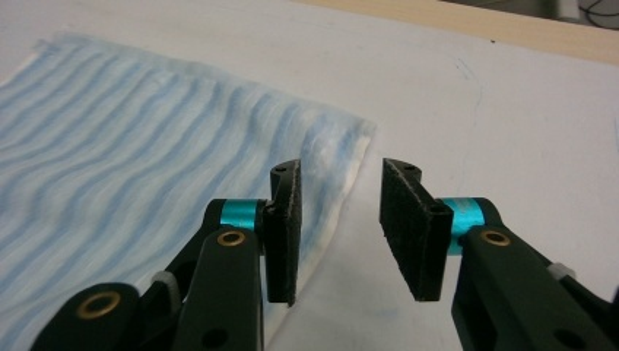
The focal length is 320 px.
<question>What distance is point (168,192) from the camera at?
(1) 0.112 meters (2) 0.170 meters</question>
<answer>2</answer>
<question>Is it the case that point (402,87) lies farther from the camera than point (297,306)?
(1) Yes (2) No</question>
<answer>1</answer>
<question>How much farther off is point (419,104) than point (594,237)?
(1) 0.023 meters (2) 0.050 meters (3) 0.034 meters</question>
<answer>2</answer>
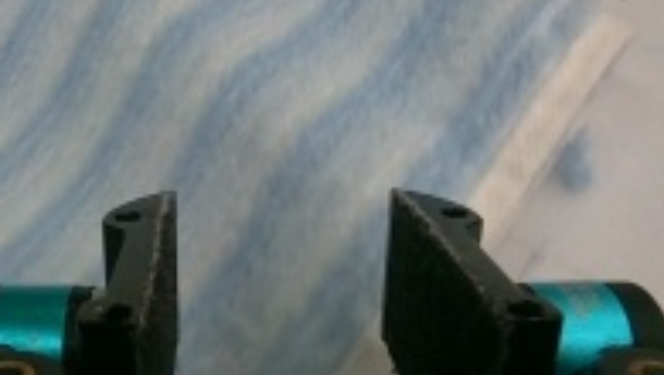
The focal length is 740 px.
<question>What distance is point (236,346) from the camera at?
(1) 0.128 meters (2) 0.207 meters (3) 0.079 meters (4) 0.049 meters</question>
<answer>1</answer>
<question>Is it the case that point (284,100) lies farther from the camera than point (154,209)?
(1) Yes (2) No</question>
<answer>1</answer>
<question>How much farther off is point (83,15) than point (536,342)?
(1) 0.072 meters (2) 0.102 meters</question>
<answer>2</answer>
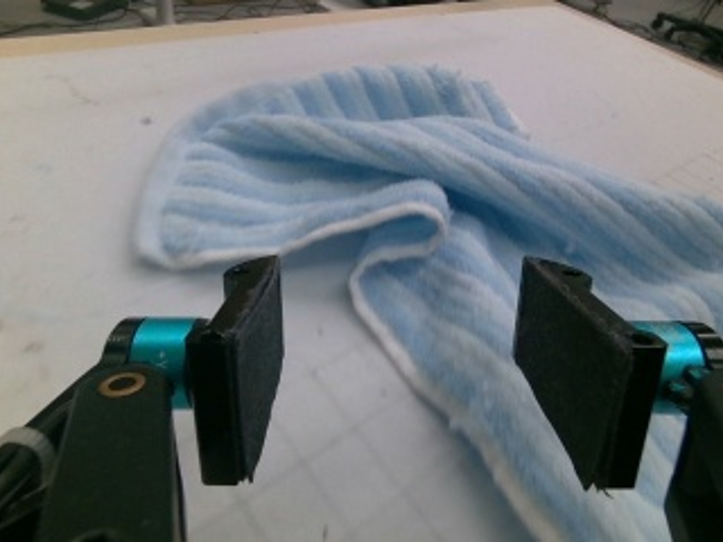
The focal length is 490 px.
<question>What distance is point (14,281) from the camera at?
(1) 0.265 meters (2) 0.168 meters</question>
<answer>2</answer>
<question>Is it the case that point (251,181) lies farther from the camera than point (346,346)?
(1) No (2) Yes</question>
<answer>2</answer>
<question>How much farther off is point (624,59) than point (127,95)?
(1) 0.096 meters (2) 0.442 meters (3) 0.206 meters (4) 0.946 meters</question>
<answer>3</answer>
